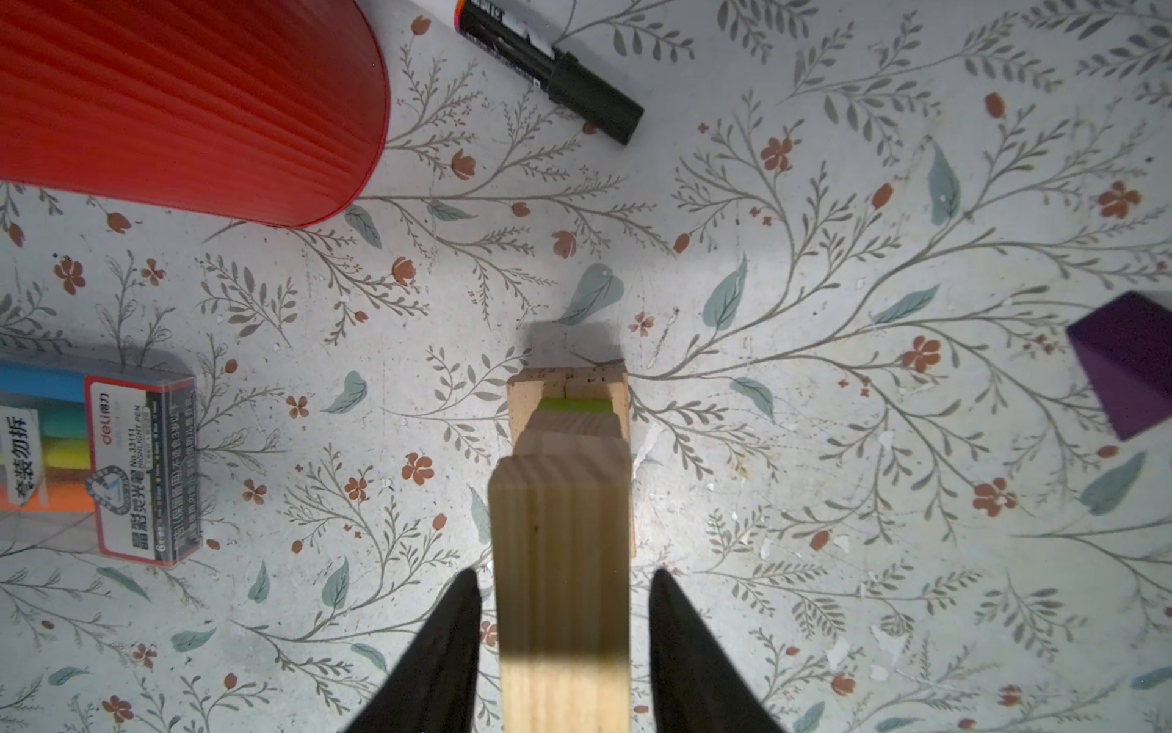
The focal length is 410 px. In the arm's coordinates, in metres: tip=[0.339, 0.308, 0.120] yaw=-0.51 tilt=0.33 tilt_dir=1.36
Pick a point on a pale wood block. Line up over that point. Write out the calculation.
Pale wood block: pixel (555, 497)
Going straight down, the gripper lands at: (560, 592)
Offset right in the image ≈ 0.001 m
Offset up in the image ≈ 0.026 m
Image right, in the arm's axes = (cos(yaw), sin(yaw)) = (cos(-0.51), sin(-0.51)) = (0.873, -0.488)
Image up, in the arm's axes = (-sin(yaw), cos(yaw)) = (0.488, 0.873)
Move = offset right * image right + offset up * image up = 0.001 * (0.873, -0.488) + 0.026 * (0.488, 0.873) = (0.014, 0.022) m
Goal = tip + move = (0.339, 0.308) + (0.014, 0.022) = (0.353, 0.330) m
Length of the move = sqrt(0.014^2 + 0.022^2) = 0.026 m
Lined up already (within 0.02 m)? 0.026 >= 0.02, so no
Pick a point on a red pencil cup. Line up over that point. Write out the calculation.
Red pencil cup: pixel (201, 105)
Going straight down, the gripper lands at: (560, 592)
Offset right in the image ≈ -0.099 m
Offset up in the image ≈ 0.111 m
Image right, in the arm's axes = (cos(yaw), sin(yaw)) = (cos(-0.51), sin(-0.51)) = (0.873, -0.488)
Image up, in the arm's axes = (-sin(yaw), cos(yaw)) = (0.488, 0.873)
Move = offset right * image right + offset up * image up = -0.099 * (0.873, -0.488) + 0.111 * (0.488, 0.873) = (-0.032, 0.145) m
Goal = tip + move = (0.339, 0.308) + (-0.032, 0.145) = (0.307, 0.453) m
Length of the move = sqrt((-0.032)^2 + 0.145^2) = 0.148 m
Lined up already (within 0.02 m)? 0.148 >= 0.02, so no
